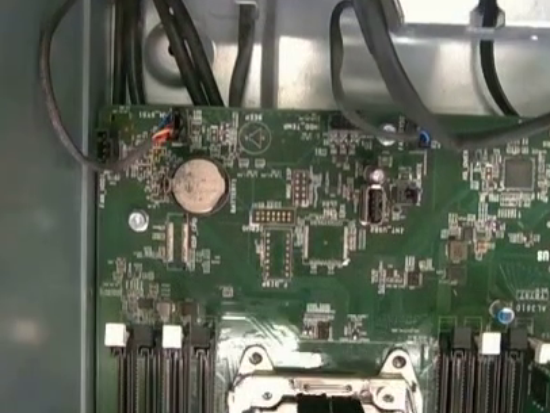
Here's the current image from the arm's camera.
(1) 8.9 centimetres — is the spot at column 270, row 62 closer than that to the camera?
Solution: Nope.
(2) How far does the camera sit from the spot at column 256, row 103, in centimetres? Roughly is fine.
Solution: 22 centimetres.
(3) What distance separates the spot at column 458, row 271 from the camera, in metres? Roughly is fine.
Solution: 0.21 metres.
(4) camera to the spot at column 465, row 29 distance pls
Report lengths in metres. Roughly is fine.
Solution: 0.13 metres.
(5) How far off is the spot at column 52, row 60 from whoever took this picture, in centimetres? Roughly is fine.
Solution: 18 centimetres.
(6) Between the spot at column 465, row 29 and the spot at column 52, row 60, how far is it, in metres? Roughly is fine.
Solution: 0.13 metres.
